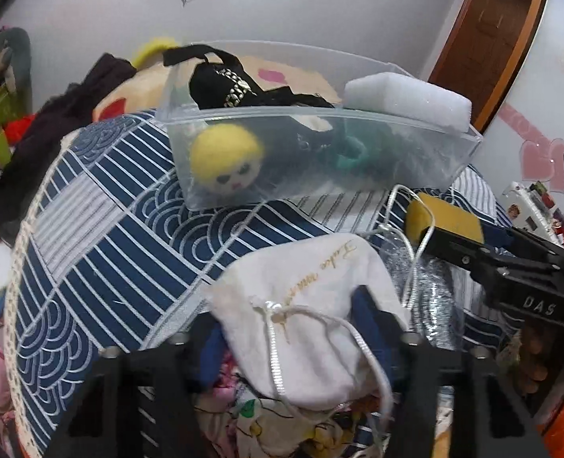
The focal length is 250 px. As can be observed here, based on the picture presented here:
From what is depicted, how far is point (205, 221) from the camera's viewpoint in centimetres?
15.1

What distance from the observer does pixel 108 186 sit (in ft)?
0.49

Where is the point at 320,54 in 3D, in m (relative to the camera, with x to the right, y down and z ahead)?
(0.038, -0.188, 0.213)

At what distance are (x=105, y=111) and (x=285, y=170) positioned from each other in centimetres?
50.6

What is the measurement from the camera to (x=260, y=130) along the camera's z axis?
0.11 metres

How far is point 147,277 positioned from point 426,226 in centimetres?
17.9

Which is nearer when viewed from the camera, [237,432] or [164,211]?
[237,432]

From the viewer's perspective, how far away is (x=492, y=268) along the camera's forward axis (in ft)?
0.29

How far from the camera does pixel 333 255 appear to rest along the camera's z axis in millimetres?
125

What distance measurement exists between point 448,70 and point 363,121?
2.24 meters

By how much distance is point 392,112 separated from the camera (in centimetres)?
13.6

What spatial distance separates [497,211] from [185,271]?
336 mm

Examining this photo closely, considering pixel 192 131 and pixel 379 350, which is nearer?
pixel 379 350

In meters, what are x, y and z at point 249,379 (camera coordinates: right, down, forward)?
(-0.014, 0.063, 0.088)

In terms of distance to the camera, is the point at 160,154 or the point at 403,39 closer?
the point at 160,154

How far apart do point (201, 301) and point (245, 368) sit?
0.154 ft

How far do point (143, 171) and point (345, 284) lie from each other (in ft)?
0.53

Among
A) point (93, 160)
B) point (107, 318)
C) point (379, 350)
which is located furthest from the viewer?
point (93, 160)

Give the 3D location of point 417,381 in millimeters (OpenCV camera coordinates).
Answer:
(37, 43, 51)

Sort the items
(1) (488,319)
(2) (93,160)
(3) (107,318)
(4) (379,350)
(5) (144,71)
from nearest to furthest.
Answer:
(4) (379,350)
(3) (107,318)
(1) (488,319)
(2) (93,160)
(5) (144,71)

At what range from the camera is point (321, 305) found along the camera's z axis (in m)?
0.11

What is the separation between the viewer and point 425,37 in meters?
1.31

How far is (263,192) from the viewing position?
158 mm
